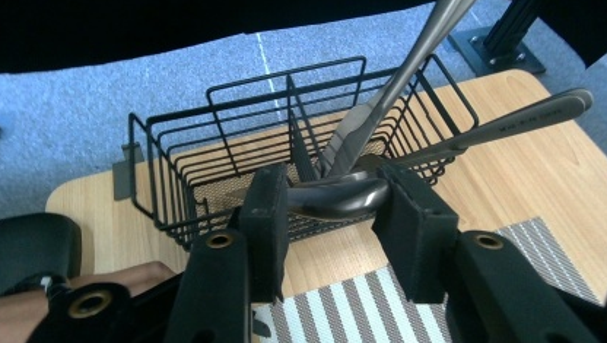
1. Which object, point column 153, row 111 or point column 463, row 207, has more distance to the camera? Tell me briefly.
Probably point column 153, row 111.
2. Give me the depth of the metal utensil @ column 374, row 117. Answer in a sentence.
The depth is 24.1 centimetres.
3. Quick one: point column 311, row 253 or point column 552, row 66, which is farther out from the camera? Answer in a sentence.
My answer is point column 552, row 66.
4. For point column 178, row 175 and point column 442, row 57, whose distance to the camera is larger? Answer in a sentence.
Point column 442, row 57, it's more distant.
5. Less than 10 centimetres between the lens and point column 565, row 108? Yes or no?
no
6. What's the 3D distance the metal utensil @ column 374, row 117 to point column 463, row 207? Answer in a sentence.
It's about 16.1 centimetres.
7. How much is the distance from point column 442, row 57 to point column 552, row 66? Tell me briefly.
45.2 centimetres
